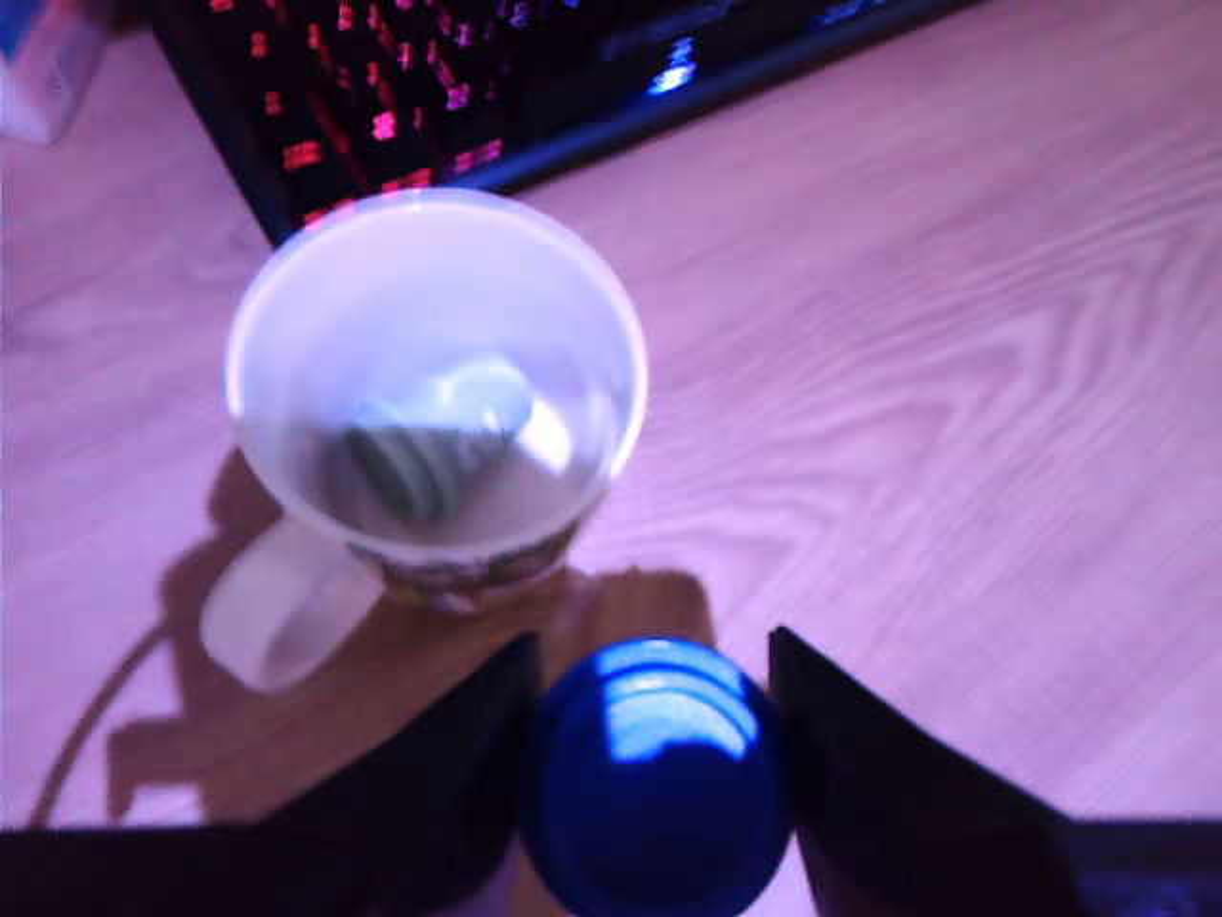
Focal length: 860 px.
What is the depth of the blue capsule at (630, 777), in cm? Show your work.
True size ≈ 3.2 cm
Edge pixels: (520, 777), (783, 777)
Size in pixels = 783 - 520 = 263 px
Distance = focal length × true size / size in pixels = 860 × 3.2 / 263 = 10.5 cm
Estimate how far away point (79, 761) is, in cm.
20.9
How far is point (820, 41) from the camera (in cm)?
29.8
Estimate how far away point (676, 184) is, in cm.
29.5
